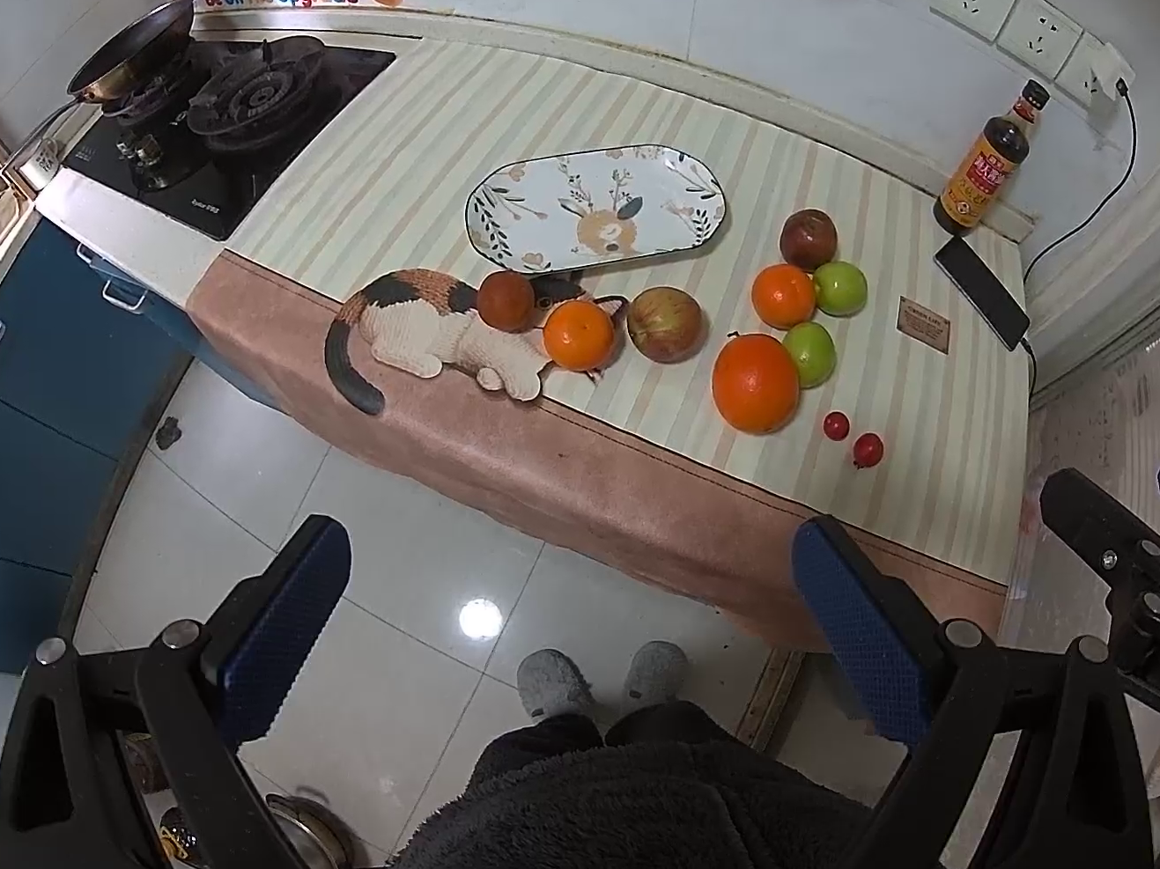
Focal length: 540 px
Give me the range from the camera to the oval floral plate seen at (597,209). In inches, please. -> 22.5 inches.
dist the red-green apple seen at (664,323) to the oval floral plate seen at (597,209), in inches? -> 7.2 inches.
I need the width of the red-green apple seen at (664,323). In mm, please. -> 68 millimeters.
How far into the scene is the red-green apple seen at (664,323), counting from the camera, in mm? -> 455 millimeters.
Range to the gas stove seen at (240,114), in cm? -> 65.6 centimeters.
